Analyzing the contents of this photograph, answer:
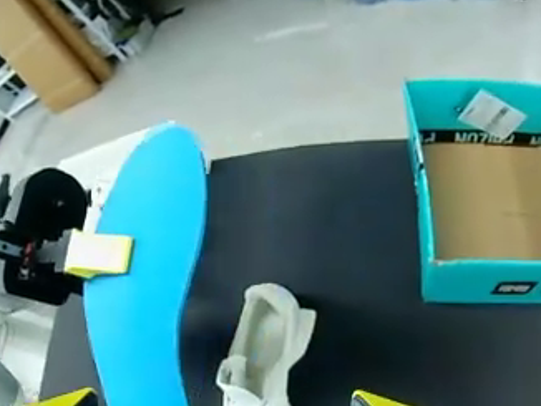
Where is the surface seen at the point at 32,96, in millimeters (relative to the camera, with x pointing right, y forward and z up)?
(-2941, 3638, 1538)

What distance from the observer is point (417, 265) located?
49.6 centimetres

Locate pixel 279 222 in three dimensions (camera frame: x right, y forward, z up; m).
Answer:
(0.016, 0.620, -0.035)

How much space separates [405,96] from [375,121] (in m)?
1.24

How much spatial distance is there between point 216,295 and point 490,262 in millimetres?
440

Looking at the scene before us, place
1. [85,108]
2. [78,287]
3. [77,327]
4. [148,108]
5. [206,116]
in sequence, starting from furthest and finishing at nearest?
[85,108] → [148,108] → [206,116] → [77,327] → [78,287]

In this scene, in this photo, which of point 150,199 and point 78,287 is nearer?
point 150,199

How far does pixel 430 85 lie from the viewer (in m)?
0.47

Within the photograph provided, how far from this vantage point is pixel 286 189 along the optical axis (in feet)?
2.13

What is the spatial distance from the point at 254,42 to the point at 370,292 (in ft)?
7.55

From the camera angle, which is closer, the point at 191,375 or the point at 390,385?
the point at 390,385

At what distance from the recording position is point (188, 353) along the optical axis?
55.1cm

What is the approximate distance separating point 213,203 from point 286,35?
78.67 inches

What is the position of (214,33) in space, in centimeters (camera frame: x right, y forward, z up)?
(-41.0, 267.1, 143.0)

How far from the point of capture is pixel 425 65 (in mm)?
1723

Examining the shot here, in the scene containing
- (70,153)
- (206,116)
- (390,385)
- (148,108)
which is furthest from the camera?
(70,153)

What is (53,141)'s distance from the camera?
2940 millimetres

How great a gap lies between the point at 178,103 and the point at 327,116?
110.1cm

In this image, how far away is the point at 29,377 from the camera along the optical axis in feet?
5.61

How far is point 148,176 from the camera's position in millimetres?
208

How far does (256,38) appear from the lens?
239.4cm

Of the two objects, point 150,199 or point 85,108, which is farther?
point 85,108

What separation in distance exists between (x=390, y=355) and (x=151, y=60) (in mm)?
3096
